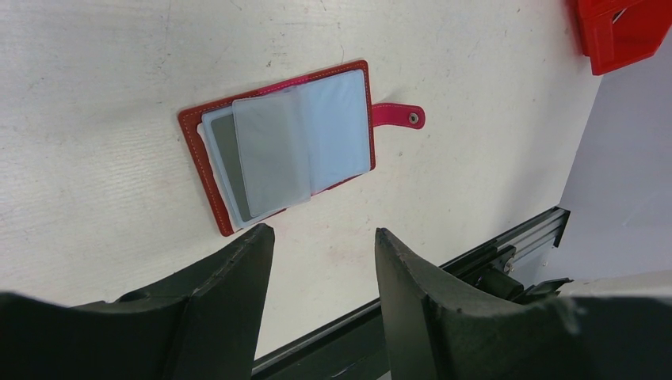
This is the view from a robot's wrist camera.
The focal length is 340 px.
Does the card holder at (278, 138) sit on the left-hand side of the gripper in this picture?
1: Yes
2: No
=> 1
Would the card holder at (278, 138) remain out ahead of the end effector after it moves 200 millimetres forward?
1: No
2: Yes
=> 1
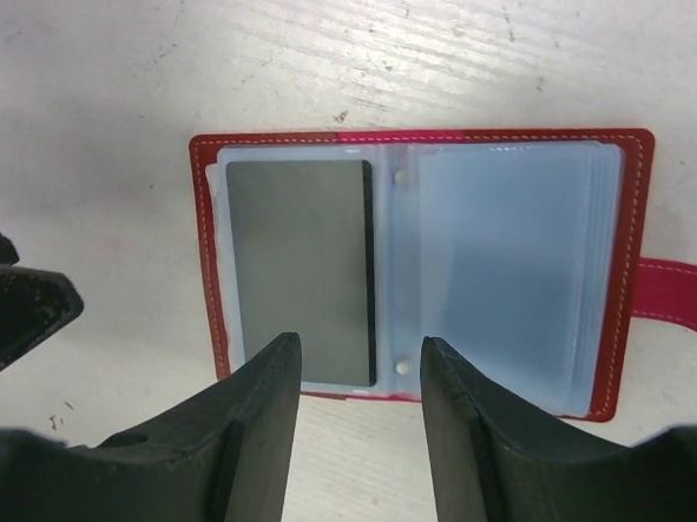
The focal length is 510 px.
Does the card holder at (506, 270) sit on the left-hand side of the gripper in this picture?
1: No
2: Yes
=> 1
Would the card holder remain out ahead of the end effector after it moves 20 millimetres forward?
1: Yes
2: No
=> 1
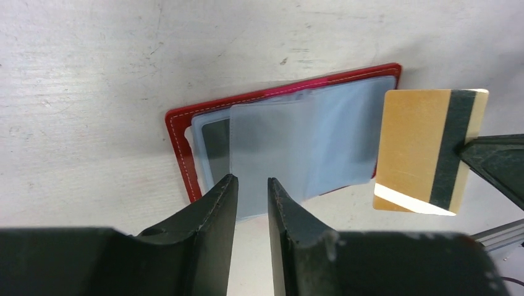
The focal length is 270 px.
Does the tan credit card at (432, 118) sit on the left-hand side of the gripper in this picture?
1: Yes
2: No
=> 2
Would the tan credit card remain out ahead of the end effector after it moves 53 millimetres forward?
1: Yes
2: No
=> 2
